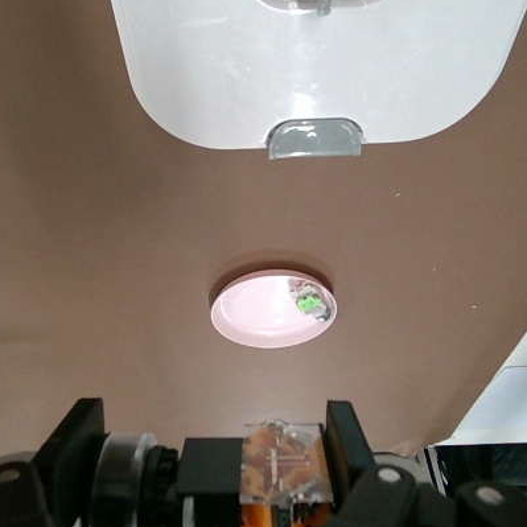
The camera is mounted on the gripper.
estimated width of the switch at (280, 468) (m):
0.022
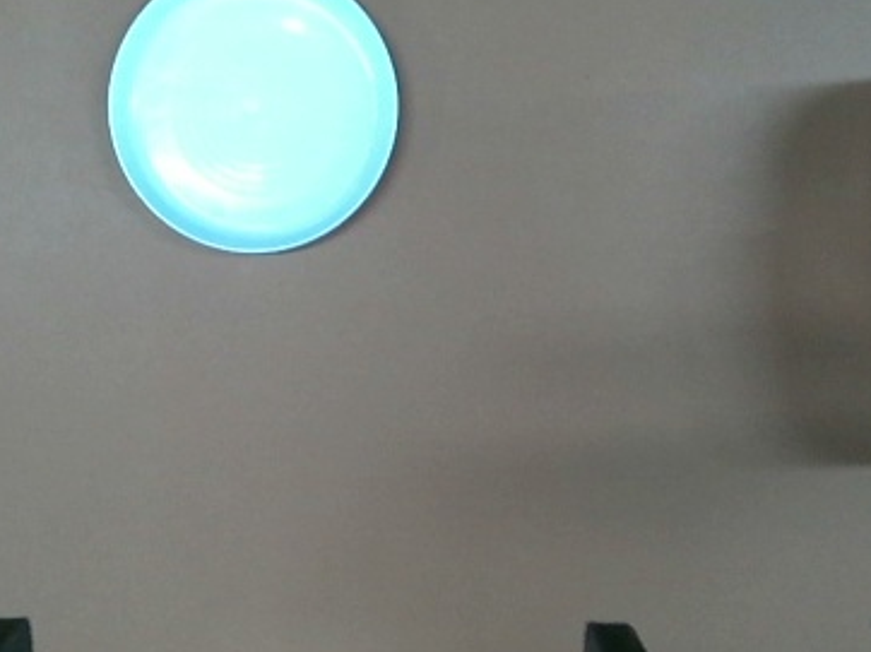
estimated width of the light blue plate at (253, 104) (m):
0.186
